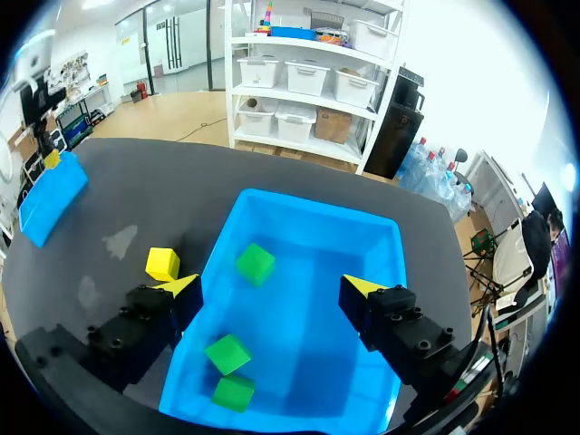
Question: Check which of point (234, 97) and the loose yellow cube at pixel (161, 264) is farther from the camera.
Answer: point (234, 97)

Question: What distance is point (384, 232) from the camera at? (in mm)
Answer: 181 mm

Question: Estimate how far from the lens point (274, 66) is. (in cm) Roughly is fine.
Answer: 101 cm

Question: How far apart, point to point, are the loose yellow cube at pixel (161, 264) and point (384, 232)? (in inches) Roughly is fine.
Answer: 9 in

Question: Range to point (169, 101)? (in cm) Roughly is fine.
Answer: 236 cm

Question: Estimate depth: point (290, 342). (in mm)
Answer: 159 mm

